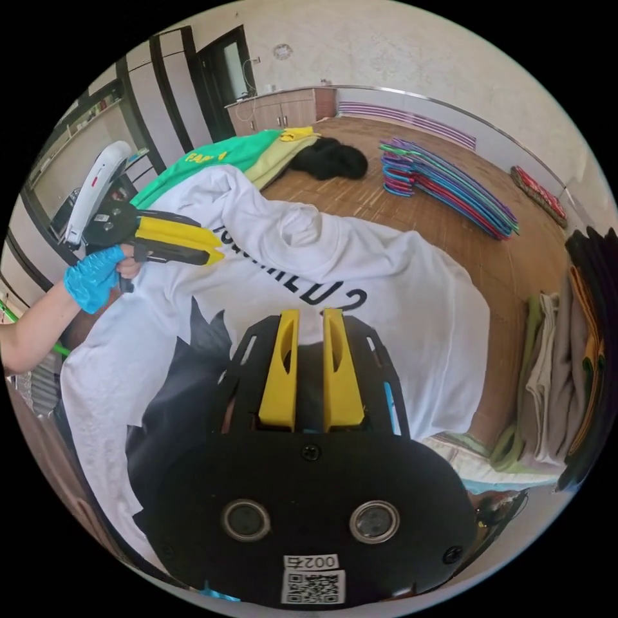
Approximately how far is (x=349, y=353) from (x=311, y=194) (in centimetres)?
44.6

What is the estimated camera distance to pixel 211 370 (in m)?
0.190

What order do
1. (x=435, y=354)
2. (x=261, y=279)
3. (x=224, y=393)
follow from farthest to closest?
(x=261, y=279)
(x=435, y=354)
(x=224, y=393)

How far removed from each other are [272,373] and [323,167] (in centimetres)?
55.6

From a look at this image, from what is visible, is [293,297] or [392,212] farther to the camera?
[392,212]

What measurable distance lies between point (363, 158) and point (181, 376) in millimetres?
663

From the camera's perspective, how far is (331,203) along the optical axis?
0.375 metres

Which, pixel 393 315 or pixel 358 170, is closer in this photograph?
pixel 393 315

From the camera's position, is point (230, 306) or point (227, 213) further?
point (227, 213)

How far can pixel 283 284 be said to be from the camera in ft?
0.883

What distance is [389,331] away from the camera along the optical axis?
0.220 m

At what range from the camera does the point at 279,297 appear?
0.847 ft

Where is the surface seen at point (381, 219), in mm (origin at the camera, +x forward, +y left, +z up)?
(341, -151, 197)

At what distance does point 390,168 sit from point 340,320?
0.464 meters

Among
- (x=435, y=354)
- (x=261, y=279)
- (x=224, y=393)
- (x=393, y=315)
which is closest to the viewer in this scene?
(x=224, y=393)

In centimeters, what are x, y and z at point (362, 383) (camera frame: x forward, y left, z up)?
(7.0, -2.1, -3.1)

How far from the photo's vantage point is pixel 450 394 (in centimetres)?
14.5

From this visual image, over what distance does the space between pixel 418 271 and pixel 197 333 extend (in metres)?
0.328

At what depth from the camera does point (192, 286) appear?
0.273 m

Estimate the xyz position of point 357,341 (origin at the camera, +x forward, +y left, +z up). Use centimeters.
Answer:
(9.0, -2.4, -1.6)

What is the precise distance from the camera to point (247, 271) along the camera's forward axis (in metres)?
0.286

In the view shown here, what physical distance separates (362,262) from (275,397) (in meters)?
0.239

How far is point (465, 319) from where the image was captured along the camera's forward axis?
0.163 metres
